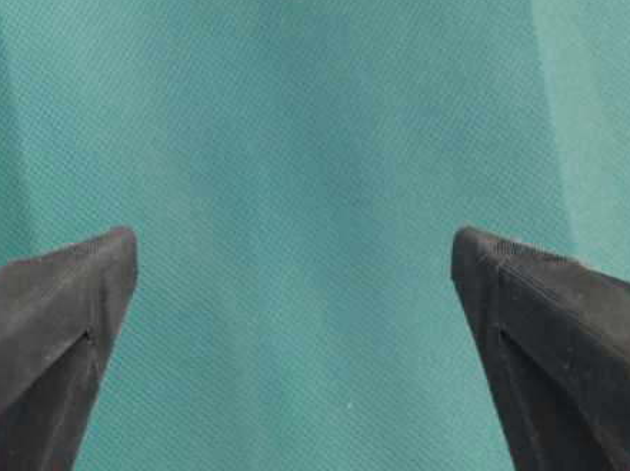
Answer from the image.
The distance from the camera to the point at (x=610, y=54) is 0.223 metres.
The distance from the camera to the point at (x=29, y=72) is 0.225 metres.
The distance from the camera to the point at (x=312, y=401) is 0.224 metres.
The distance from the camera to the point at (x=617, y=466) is 0.127 metres.
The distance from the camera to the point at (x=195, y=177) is 0.224 metres.
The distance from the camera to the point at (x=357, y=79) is 0.224 metres.
